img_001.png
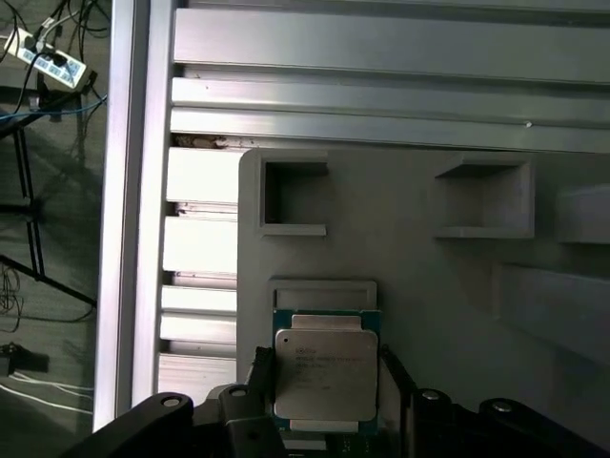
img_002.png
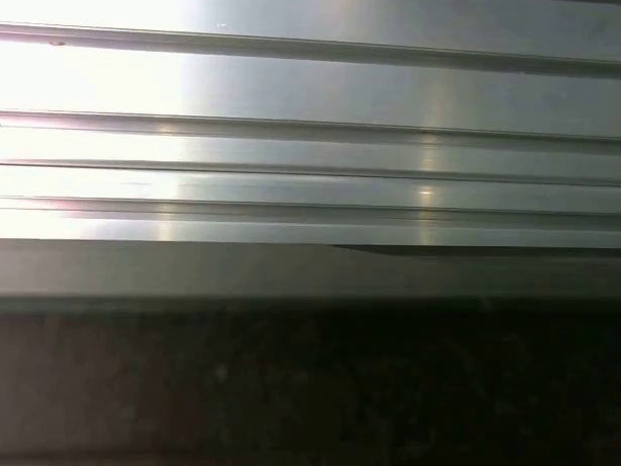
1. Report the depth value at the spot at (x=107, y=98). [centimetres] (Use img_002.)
19.4 cm
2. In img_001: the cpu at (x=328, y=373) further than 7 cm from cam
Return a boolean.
true
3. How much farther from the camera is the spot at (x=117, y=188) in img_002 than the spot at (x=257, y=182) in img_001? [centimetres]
3.9 cm
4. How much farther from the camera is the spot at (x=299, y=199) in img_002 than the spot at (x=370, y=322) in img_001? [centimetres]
5.8 cm
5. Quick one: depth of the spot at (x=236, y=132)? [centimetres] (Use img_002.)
20.6 cm
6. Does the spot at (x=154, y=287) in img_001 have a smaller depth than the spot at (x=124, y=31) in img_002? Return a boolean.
false
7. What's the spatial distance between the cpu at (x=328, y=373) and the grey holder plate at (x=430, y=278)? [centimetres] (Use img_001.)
8.6 cm
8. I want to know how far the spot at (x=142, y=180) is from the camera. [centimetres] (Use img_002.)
20.6 cm
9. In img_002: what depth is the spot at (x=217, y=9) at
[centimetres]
19.2 cm
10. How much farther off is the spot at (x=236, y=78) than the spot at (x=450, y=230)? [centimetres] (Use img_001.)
3.9 cm
